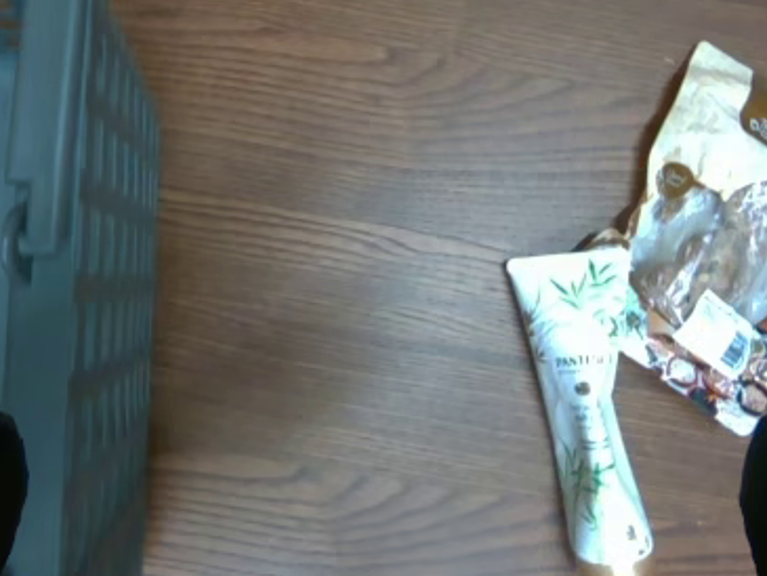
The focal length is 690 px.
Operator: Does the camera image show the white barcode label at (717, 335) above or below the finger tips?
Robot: above
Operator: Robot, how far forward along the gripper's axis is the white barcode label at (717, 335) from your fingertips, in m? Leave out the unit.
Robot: 0.29
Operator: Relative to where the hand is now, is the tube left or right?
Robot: right
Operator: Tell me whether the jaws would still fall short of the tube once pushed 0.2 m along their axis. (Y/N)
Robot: Y
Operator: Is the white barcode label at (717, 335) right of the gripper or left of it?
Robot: right
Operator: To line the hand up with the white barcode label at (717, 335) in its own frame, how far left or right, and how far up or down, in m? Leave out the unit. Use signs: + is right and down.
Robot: [0.22, 0.19]
